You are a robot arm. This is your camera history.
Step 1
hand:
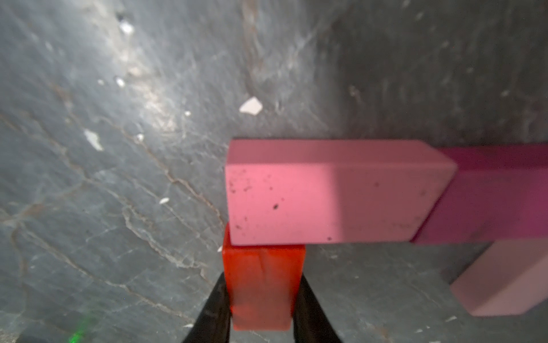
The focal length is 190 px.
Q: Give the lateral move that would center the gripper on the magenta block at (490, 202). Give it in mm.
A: 66 mm right
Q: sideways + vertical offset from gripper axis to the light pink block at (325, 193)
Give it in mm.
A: 16 mm right and 60 mm up
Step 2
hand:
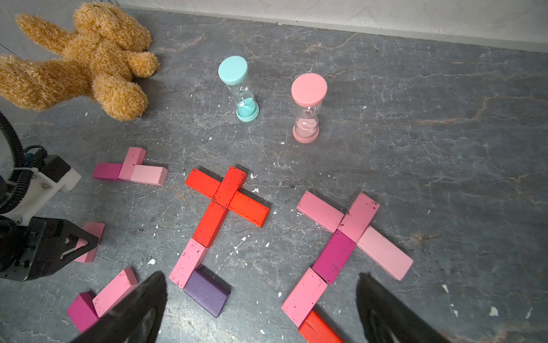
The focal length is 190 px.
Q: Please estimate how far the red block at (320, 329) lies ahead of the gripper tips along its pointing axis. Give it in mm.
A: 66 mm
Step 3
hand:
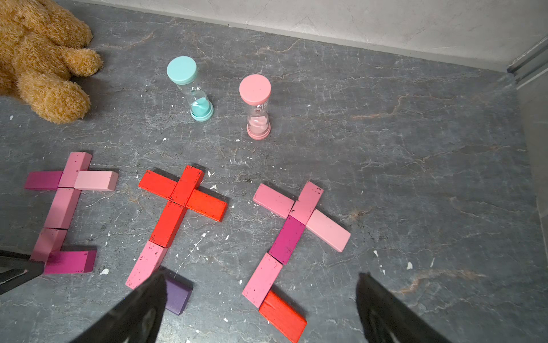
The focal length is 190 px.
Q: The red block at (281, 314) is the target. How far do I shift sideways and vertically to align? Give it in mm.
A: 22 mm right and 182 mm down
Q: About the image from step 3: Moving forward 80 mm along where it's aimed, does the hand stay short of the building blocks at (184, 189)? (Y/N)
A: Y
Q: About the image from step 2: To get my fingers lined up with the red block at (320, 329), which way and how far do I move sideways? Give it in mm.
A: 67 mm right
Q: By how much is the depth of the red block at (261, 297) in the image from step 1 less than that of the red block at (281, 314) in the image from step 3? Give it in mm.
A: 174 mm
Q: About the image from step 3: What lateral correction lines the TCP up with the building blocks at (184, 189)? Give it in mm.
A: 128 mm left
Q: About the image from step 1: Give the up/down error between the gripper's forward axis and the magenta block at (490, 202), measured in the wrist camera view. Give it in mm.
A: 55 mm up
